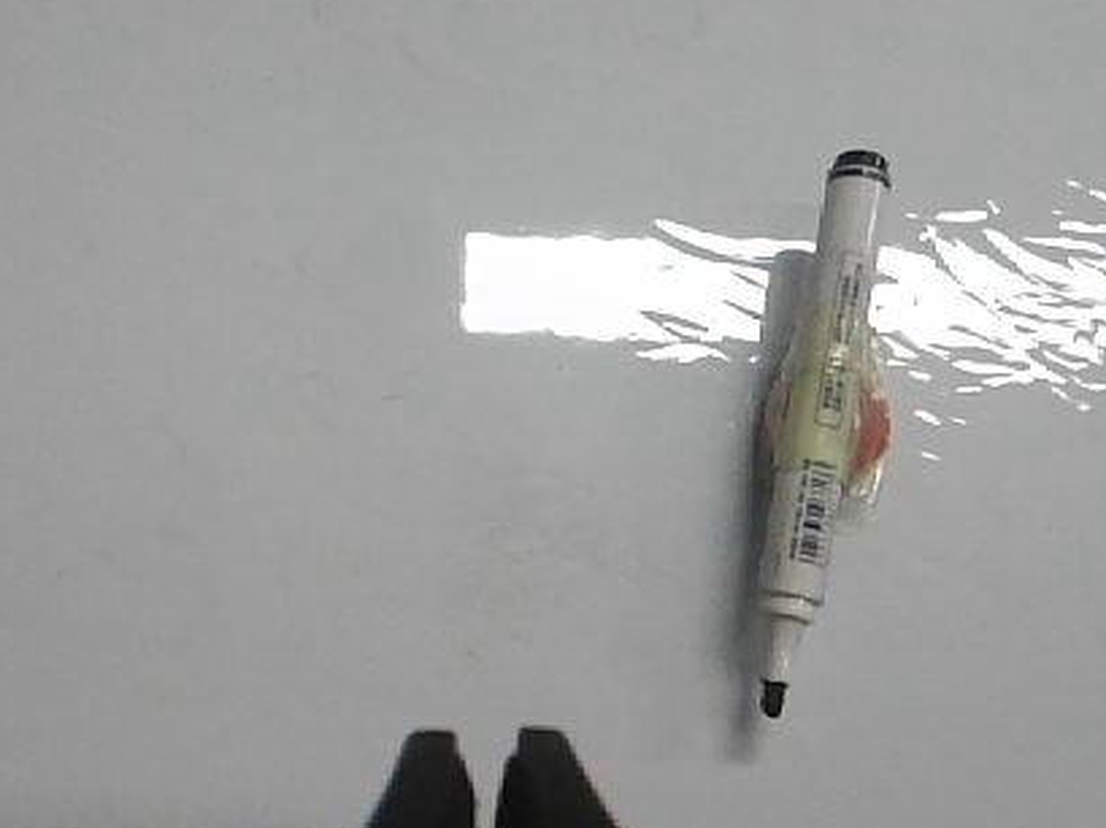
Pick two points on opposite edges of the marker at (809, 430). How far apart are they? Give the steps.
Actual size ≈ 13.6 cm
Edges: (773, 716), (846, 152)
Size in pixels = √((846 - 773)² + (716 - 152)²) = 569 px
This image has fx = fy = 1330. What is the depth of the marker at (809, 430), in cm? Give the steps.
Distance = focal length · actual size / size in pixels = 1330 · 13.6 / 569 = 31.8 cm
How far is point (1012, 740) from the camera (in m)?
0.31
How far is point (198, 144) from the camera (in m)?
0.34
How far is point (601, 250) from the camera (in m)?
0.34
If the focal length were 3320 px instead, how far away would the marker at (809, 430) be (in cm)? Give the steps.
Distance = focal length · actual size / size in pixels = 3320 · 13.6 / 569 = 79.4 cm
